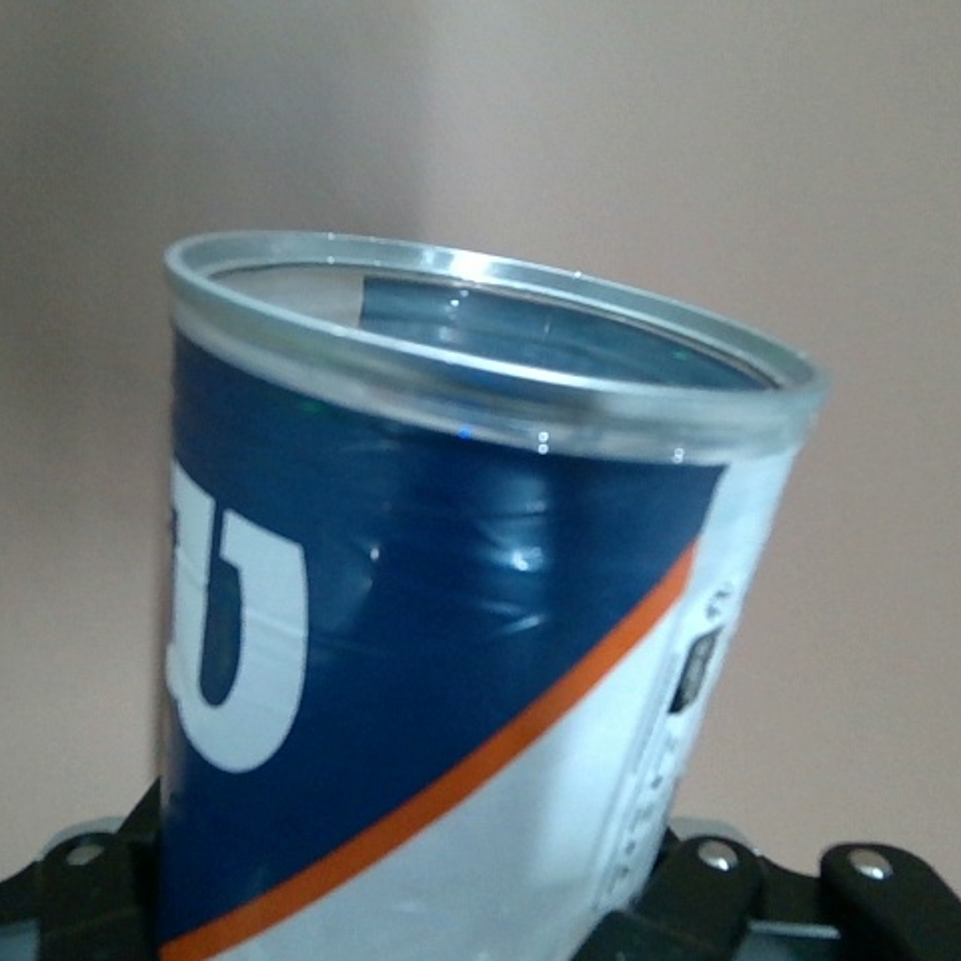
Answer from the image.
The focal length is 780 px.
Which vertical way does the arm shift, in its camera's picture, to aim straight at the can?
up
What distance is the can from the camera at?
about 9.2 centimetres
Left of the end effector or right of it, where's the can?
right
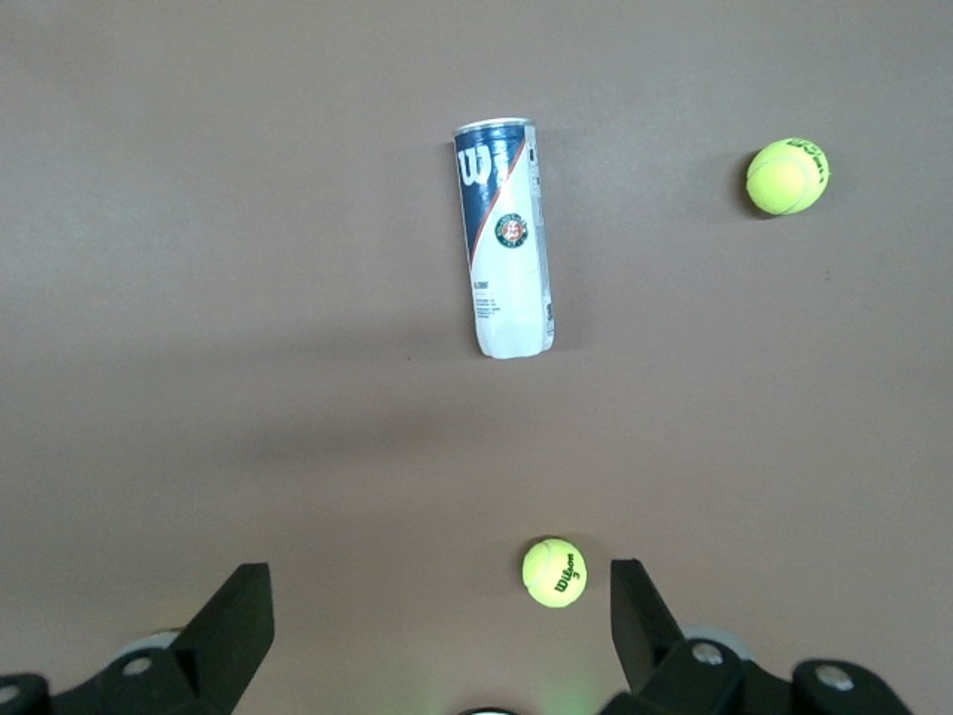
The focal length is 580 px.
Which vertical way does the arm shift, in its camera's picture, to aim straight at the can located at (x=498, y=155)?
up
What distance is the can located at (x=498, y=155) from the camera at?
about 49.1 centimetres
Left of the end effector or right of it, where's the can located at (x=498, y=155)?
right
